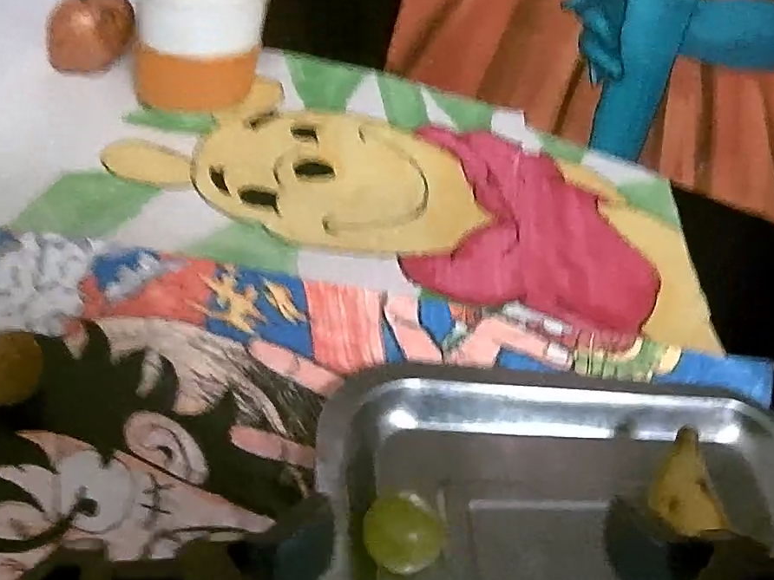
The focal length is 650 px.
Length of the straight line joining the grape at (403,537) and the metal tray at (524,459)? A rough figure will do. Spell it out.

Seven centimetres

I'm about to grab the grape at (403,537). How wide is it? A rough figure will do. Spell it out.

Three centimetres

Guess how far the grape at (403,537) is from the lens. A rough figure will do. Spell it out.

Nineteen centimetres

